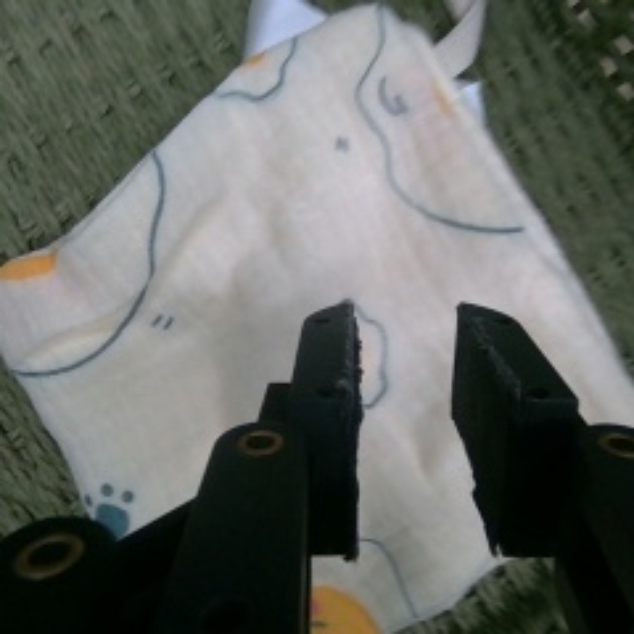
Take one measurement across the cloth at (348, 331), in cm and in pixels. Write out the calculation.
Real span ≈ 14.9 cm
Edge pixels: (85, 499), (538, 212)
Span in pixels = √((538 − 85)² + (499 − 212)²) = 536 px
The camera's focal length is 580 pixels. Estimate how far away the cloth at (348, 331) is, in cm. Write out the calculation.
Distance = focal length × real span / span in pixels = 580 × 14.9 / 536 = 16.1 cm
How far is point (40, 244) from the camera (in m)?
0.172
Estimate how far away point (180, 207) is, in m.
0.151
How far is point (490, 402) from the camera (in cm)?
8.5
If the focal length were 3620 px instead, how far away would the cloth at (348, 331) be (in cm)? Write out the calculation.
Distance = focal length × real span / span in pixels = 3620 × 14.9 / 536 = 100.6 cm
